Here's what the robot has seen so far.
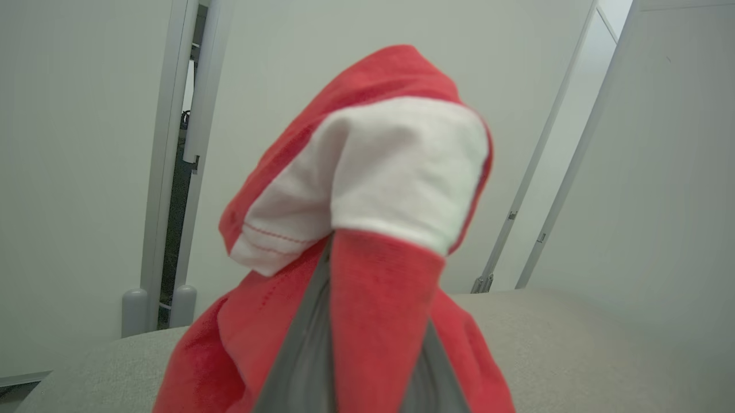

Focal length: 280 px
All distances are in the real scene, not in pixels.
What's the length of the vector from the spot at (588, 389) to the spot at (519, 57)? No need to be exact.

~80 cm

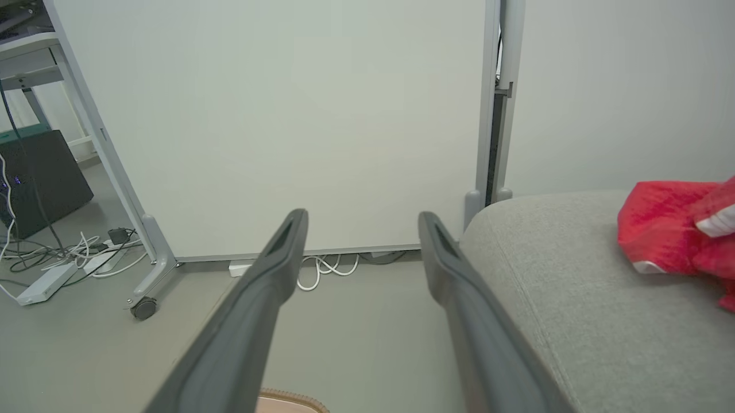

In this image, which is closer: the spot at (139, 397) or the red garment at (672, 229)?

The red garment at (672, 229)

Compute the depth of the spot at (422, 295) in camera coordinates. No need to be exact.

~77 cm

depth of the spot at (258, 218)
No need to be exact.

~83 cm

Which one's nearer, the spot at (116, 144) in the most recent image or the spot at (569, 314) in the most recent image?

The spot at (569, 314) in the most recent image

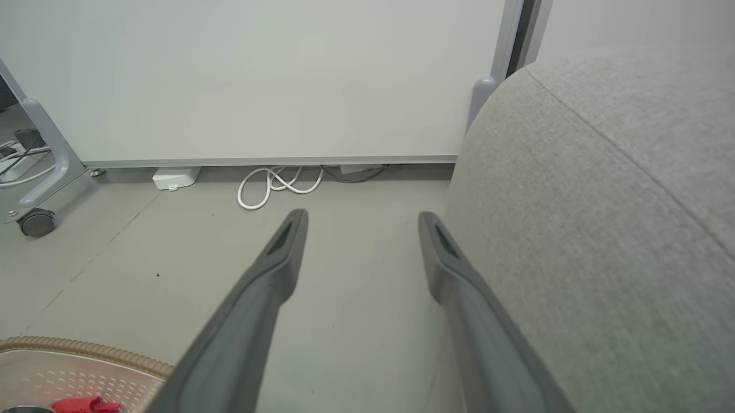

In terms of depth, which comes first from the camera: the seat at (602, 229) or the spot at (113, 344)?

The seat at (602, 229)

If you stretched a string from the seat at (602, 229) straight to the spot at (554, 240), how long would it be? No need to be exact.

~2 cm

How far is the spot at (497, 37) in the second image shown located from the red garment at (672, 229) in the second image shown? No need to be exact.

~51 cm

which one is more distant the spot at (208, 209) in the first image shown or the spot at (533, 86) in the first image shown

The spot at (533, 86) in the first image shown

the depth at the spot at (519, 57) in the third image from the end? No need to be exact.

~78 cm

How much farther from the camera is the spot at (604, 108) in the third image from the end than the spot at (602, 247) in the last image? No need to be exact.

70 cm

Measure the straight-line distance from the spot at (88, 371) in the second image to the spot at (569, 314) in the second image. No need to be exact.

~100 cm

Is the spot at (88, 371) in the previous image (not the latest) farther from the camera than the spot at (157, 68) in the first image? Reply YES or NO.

YES

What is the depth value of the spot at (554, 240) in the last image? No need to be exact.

~13 cm

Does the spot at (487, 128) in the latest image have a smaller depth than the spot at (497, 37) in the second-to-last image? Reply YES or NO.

YES

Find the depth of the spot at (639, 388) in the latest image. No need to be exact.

~8 cm

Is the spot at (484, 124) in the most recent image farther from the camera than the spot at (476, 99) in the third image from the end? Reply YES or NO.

NO

